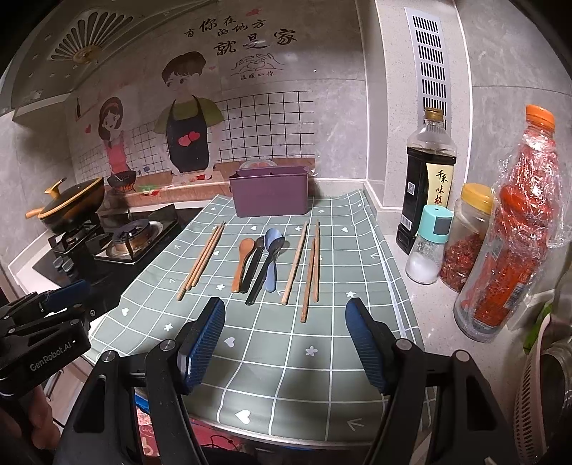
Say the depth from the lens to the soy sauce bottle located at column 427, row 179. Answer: about 28.6 cm
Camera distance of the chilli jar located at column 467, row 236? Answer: about 24.8 cm
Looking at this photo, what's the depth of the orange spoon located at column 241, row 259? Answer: about 39.0 cm
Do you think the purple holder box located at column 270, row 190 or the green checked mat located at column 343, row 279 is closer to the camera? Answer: the green checked mat
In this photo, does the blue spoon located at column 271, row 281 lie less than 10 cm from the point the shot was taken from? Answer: no
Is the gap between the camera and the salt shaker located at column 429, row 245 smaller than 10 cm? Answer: no
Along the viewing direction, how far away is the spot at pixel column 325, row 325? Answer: about 26.1 cm
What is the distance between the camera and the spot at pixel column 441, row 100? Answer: about 27.2 cm
